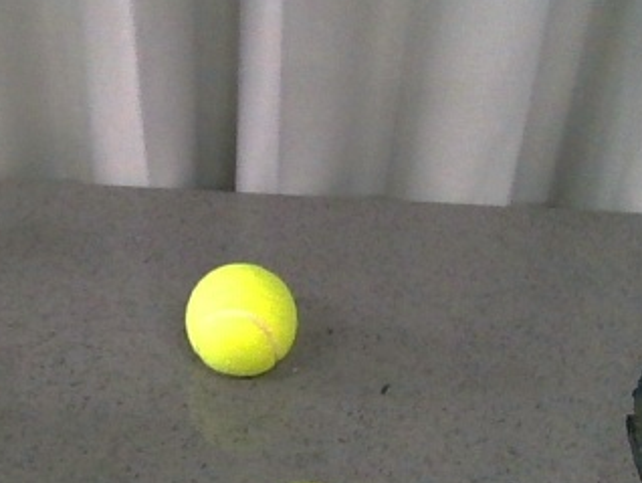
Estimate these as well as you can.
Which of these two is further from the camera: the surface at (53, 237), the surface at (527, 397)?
The surface at (53, 237).
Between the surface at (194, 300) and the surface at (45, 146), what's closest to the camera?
The surface at (194, 300).
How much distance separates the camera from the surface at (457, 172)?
69.7 centimeters.
